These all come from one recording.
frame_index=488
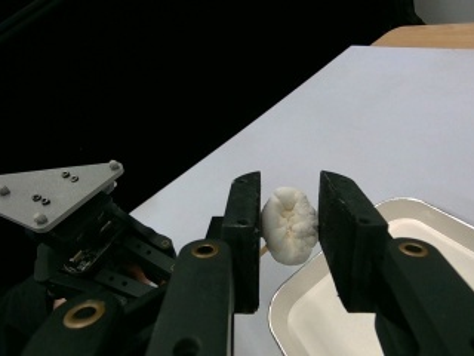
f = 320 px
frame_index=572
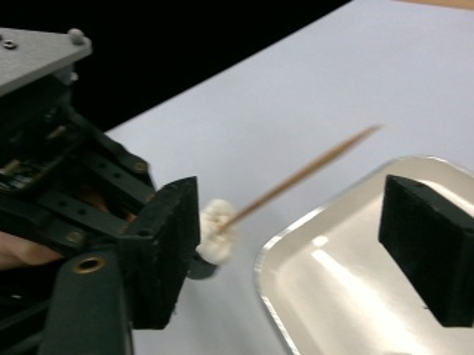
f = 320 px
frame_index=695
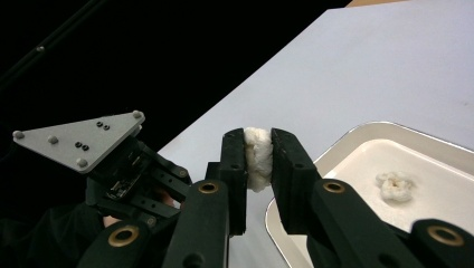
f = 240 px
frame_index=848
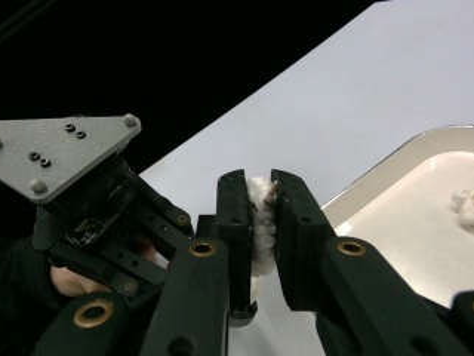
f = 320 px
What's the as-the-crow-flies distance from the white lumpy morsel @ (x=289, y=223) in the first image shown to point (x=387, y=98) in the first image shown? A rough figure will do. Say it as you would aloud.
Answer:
three hundred seventy millimetres
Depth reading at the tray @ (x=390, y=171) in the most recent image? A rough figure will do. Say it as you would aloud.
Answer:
two hundred twenty-eight millimetres
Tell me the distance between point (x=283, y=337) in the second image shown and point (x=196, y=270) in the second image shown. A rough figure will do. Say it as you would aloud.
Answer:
seventy millimetres
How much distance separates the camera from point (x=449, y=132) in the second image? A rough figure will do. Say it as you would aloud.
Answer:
two hundred forty-three millimetres
